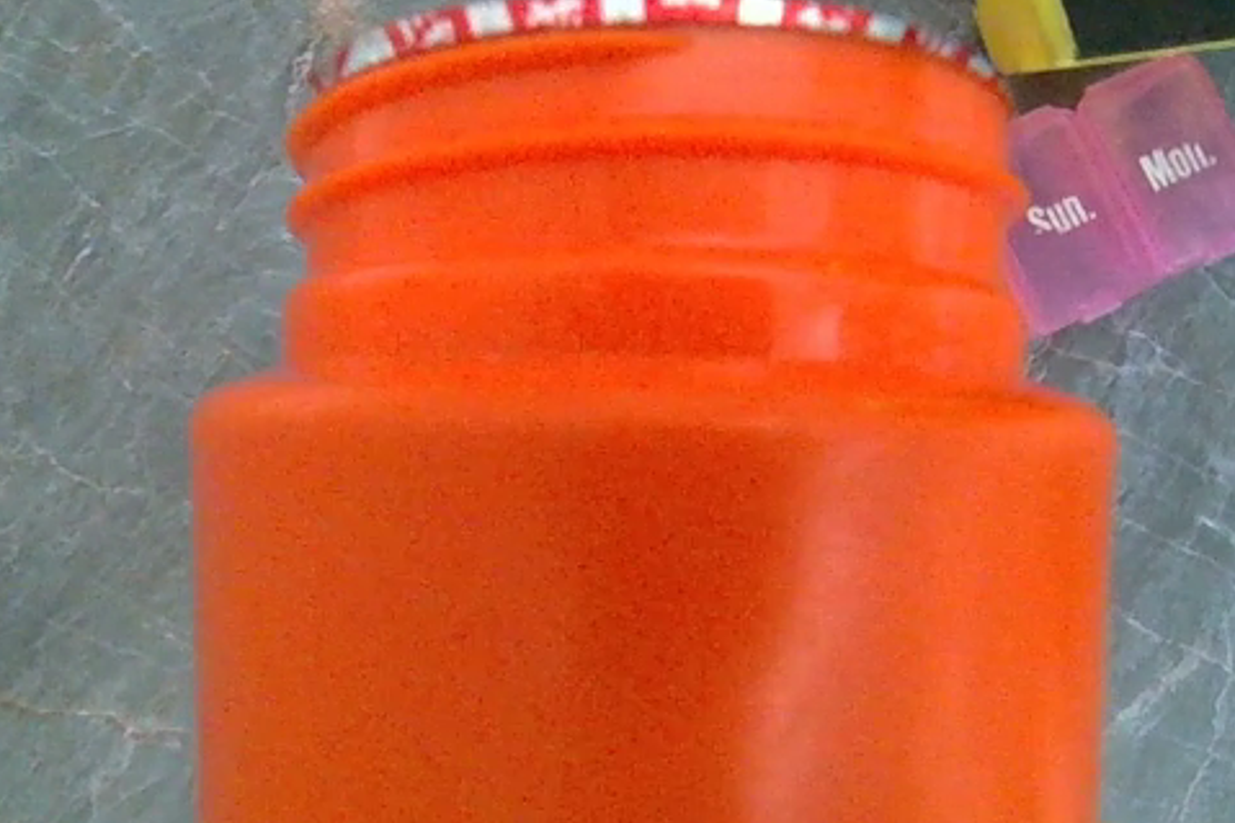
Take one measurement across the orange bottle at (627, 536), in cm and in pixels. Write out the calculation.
True size ≈ 5.3 cm
Opposite edges: (197, 536), (1104, 536)
Size in pixels = 1104 - 197 = 907 px
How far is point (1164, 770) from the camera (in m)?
0.201
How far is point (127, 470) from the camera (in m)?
0.191
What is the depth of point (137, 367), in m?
0.194
